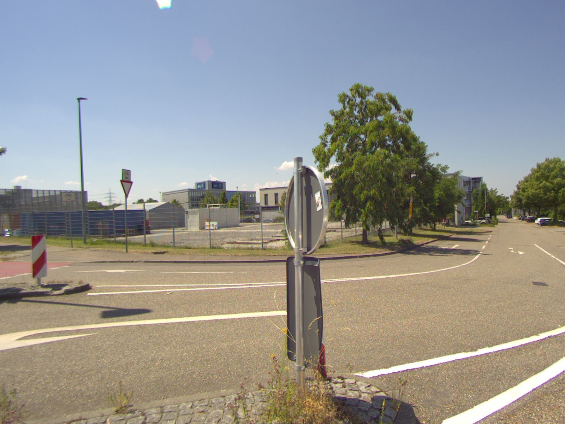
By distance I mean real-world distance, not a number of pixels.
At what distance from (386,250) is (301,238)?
15.2 m

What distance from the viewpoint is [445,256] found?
48.0 feet

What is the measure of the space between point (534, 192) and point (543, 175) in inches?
124

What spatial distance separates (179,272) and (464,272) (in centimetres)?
793

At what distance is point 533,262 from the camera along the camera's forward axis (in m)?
13.2

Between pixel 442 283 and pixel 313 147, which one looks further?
pixel 313 147

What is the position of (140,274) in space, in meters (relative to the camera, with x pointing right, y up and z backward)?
(-3.42, -1.44, -8.44)

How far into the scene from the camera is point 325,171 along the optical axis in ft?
64.8

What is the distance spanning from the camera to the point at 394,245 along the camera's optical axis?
60.3ft

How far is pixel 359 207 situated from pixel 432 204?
44.0ft

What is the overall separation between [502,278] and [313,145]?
12.4 m

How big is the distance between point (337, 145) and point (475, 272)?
11.2m

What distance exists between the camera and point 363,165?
17439mm

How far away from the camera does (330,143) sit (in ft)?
63.0

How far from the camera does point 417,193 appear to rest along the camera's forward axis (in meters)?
30.1

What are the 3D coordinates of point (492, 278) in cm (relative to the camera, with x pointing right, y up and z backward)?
(556, -168, -908)

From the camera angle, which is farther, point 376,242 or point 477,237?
point 477,237

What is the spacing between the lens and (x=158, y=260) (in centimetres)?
1193

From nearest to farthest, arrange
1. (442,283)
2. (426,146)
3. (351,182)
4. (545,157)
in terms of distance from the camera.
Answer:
(442,283), (351,182), (426,146), (545,157)

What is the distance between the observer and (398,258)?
13078 mm

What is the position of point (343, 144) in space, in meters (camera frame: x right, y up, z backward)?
(3.98, 4.21, -22.62)

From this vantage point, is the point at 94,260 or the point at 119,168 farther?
the point at 119,168

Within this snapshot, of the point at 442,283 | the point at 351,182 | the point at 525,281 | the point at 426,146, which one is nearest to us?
the point at 442,283
